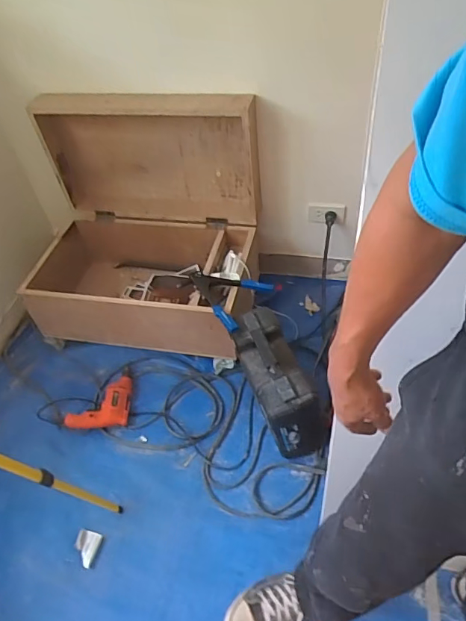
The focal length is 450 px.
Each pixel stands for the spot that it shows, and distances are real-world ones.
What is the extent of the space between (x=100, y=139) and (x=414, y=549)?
1.332m

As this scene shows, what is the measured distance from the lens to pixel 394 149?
0.611 meters

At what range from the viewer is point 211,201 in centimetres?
153.1

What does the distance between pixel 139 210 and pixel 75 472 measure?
0.876 meters

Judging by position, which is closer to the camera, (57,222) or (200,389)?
(200,389)

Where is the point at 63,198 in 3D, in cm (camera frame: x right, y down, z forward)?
(-57.5, -38.0, 152.6)

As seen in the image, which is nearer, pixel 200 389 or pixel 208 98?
pixel 208 98

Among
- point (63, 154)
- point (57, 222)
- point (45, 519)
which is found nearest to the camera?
point (45, 519)

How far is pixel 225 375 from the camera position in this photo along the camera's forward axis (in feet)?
4.707

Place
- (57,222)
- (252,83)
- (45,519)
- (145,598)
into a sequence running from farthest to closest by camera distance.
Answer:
(57,222) > (252,83) > (45,519) > (145,598)

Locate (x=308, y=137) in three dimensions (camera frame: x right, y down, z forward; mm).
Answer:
(222, -512, 1336)

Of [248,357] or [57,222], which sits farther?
[57,222]

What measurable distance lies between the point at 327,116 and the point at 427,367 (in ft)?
3.282

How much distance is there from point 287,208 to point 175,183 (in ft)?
1.249

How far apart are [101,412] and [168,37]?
1.025 metres

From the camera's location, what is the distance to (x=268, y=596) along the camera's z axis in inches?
36.91

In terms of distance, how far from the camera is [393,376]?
2.496 feet

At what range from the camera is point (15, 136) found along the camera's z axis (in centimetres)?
144.7

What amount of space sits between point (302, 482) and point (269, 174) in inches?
35.68

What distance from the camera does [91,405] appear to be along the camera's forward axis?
137.3 cm

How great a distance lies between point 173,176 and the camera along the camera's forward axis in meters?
1.486

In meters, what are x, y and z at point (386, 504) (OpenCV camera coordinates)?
(0.172, 0.218, 0.506)

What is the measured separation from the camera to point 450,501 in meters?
0.478
